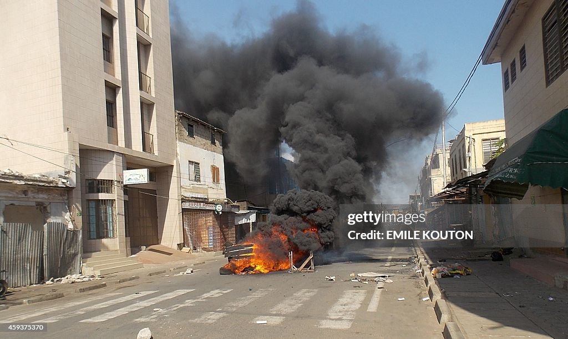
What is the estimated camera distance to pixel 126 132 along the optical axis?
787 inches

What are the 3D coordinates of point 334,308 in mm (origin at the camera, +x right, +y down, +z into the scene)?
(870, 2378, 7305)

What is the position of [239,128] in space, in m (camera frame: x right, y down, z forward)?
(-2.44, -2.24, 23.30)

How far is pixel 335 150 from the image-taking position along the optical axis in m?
18.5

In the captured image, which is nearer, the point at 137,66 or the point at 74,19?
the point at 74,19

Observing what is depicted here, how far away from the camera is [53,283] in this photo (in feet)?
43.7

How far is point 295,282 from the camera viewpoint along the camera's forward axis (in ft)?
34.8

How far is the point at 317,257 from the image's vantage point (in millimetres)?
14781

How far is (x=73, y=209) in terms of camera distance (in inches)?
617

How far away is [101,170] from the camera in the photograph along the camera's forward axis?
1786 centimetres

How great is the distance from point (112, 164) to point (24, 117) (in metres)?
3.74

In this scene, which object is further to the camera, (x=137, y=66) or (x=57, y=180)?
(x=137, y=66)

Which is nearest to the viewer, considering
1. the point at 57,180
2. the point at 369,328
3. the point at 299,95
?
the point at 369,328

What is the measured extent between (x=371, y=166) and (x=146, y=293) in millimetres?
13744

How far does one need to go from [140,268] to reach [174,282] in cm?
605

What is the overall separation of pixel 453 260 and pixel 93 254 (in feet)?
43.6

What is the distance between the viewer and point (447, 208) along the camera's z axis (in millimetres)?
30703

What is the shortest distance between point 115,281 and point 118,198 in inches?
214

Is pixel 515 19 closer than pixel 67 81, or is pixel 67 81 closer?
pixel 515 19

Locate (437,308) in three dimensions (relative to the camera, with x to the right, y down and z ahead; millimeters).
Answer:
(2425, 2185, 6711)

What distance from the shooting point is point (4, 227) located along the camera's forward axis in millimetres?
12117

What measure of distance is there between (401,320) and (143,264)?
14.2 m

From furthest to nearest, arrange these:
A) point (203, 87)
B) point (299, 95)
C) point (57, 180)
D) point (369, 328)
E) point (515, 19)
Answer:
point (203, 87) → point (299, 95) → point (57, 180) → point (515, 19) → point (369, 328)
